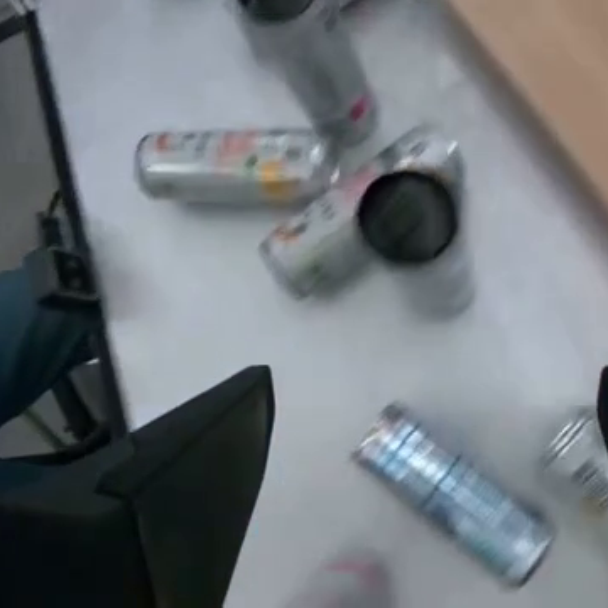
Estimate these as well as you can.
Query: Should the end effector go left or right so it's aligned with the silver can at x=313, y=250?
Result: left
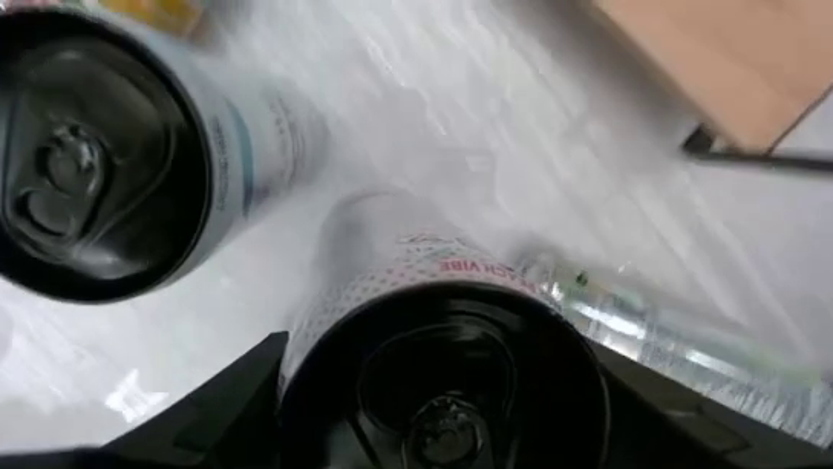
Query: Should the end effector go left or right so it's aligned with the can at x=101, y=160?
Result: left
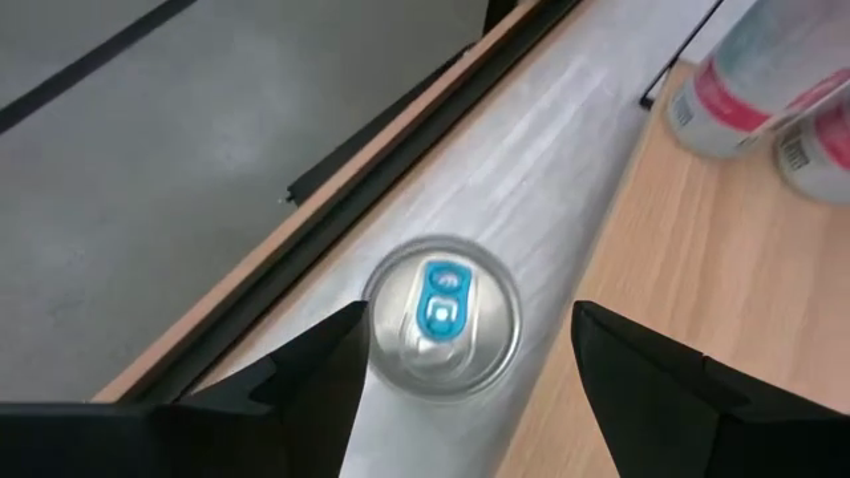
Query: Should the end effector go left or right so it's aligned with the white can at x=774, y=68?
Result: right
